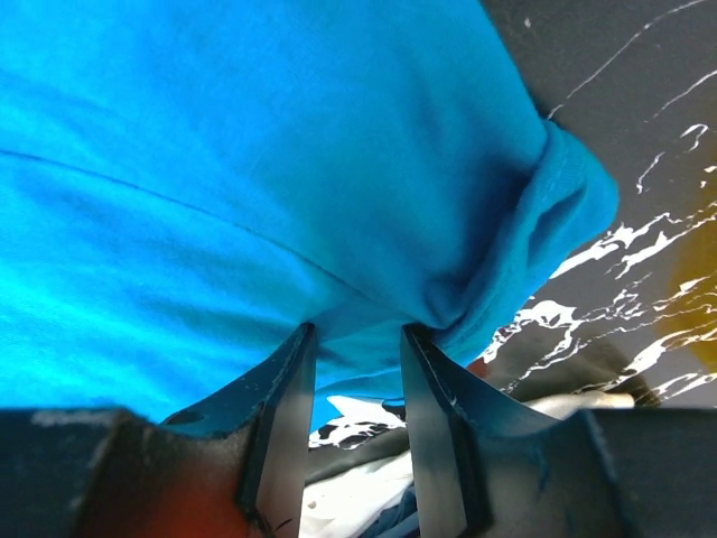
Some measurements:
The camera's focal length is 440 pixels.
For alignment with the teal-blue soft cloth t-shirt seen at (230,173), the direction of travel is left.
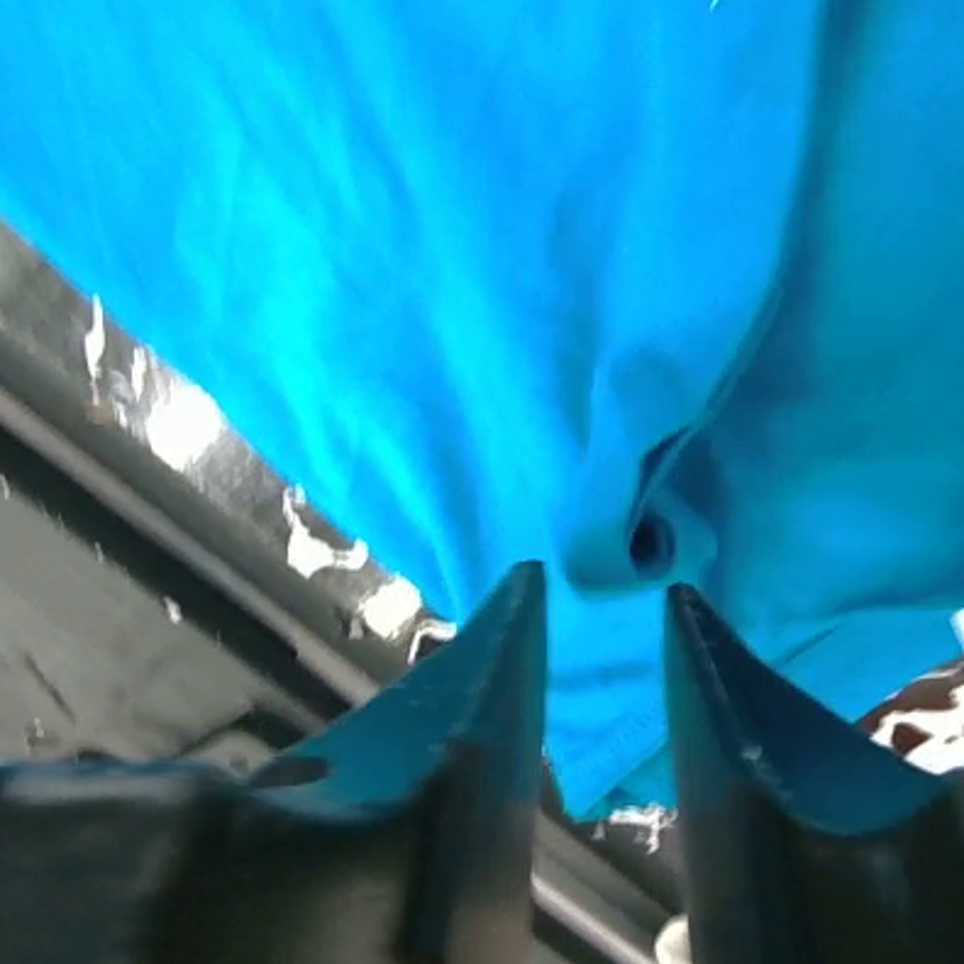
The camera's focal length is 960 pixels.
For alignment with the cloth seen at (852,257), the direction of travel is right.
